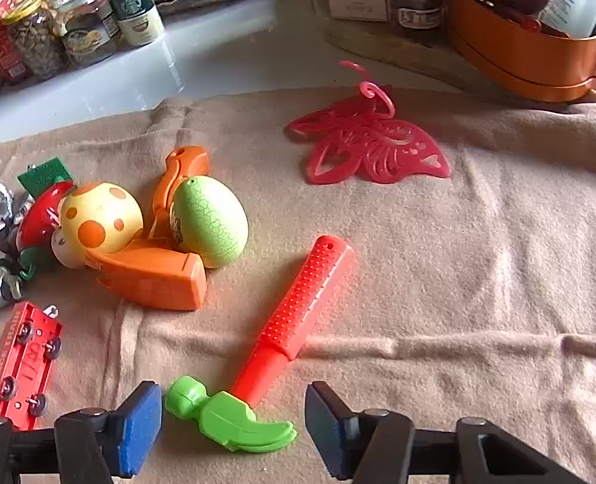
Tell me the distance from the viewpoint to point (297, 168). approximately 34.5 cm
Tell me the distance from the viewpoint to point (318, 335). approximately 26.0 cm
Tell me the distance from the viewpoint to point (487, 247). approximately 28.0 cm
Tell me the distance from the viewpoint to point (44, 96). approximately 51.1 cm
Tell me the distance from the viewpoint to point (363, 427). approximately 9.3 cm
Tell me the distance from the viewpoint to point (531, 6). approximately 29.5 cm
